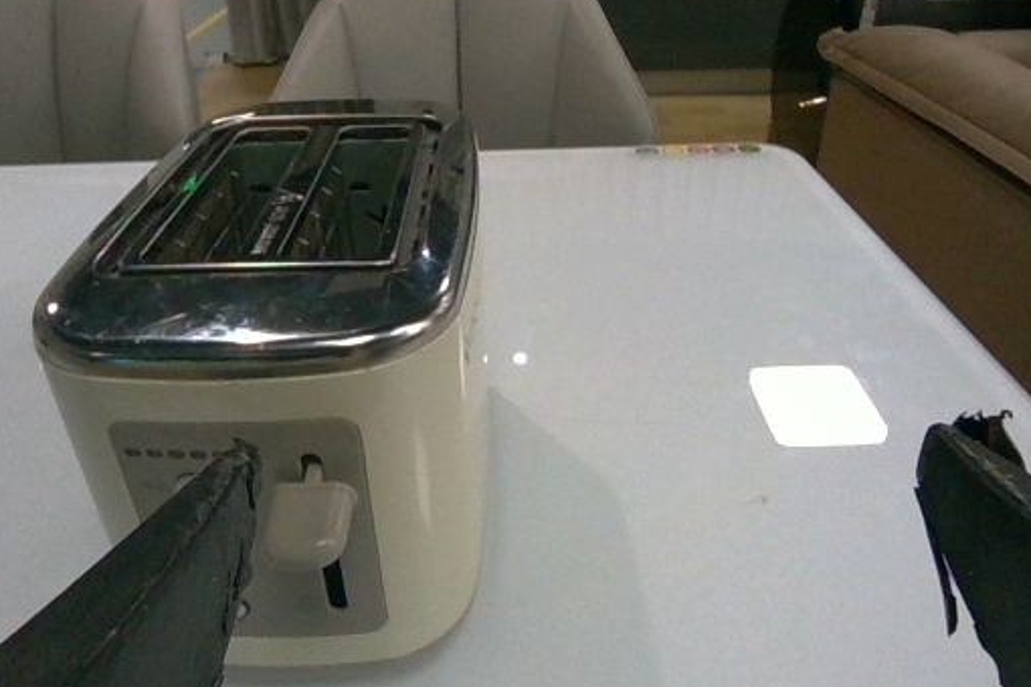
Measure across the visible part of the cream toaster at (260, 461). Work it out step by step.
Real span ≈ 27.4 cm
Edges: (252, 107), (265, 665)
Span in the image = √((265 - 252)² + (665 - 107)²) = 558 px
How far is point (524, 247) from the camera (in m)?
0.689
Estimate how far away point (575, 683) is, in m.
0.352
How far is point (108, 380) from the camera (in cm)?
25.1
